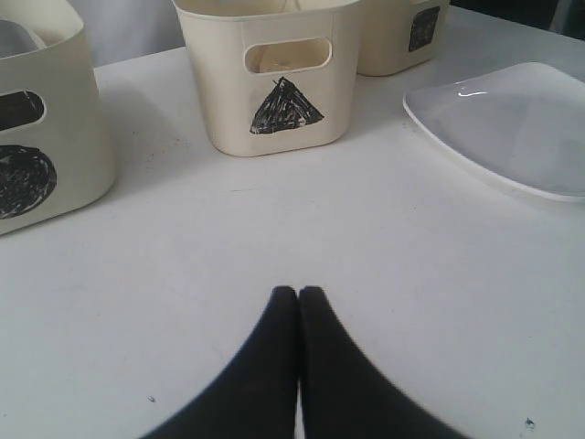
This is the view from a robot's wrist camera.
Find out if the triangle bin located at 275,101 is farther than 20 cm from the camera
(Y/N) Y
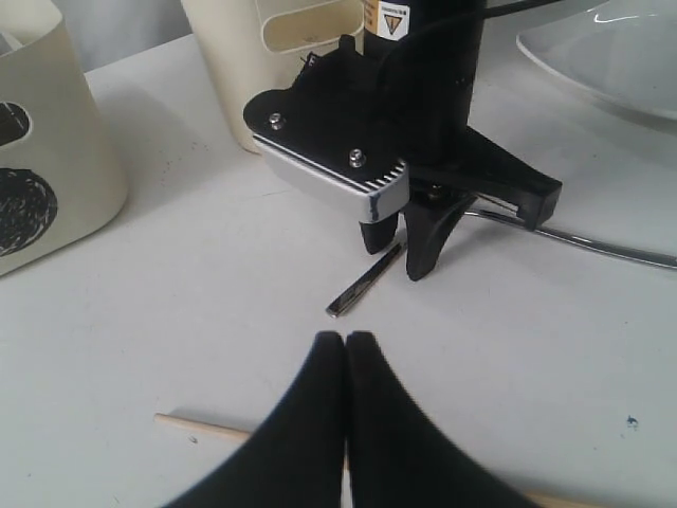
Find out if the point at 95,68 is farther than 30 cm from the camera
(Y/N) Y
